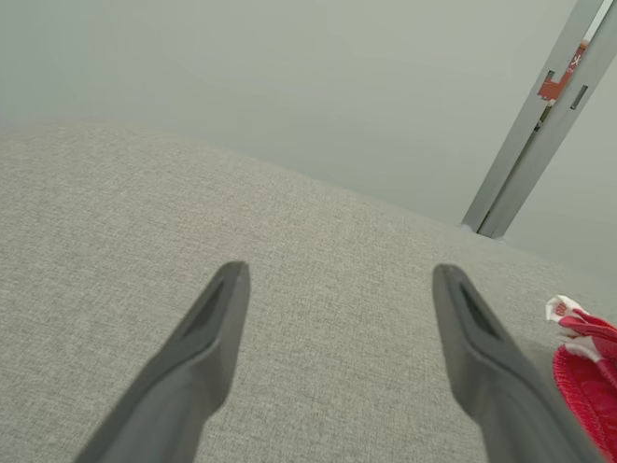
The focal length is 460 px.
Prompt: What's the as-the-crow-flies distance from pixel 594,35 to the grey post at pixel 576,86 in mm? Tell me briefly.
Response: About 66 millimeters, straight-line.

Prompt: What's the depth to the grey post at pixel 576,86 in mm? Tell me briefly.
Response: Maybe 619 millimeters.

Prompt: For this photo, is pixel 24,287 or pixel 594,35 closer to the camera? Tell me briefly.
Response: Pixel 24,287, I think.

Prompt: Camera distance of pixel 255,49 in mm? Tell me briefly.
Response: 685 millimeters or so.

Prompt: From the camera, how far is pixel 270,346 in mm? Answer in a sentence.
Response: It's 242 millimeters away.

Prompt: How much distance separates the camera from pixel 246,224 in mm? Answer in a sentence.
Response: I'd estimate 333 millimeters.

